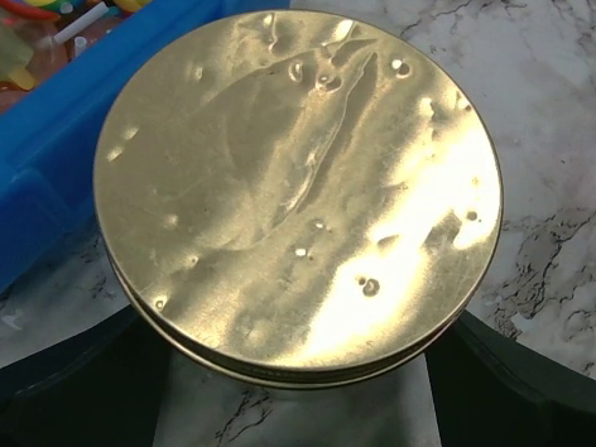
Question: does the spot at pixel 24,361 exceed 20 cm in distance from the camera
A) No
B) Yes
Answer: A

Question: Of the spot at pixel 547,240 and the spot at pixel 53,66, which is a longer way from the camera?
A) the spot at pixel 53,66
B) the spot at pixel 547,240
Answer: B

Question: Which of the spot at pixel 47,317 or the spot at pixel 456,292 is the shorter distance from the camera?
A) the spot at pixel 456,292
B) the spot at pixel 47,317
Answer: A

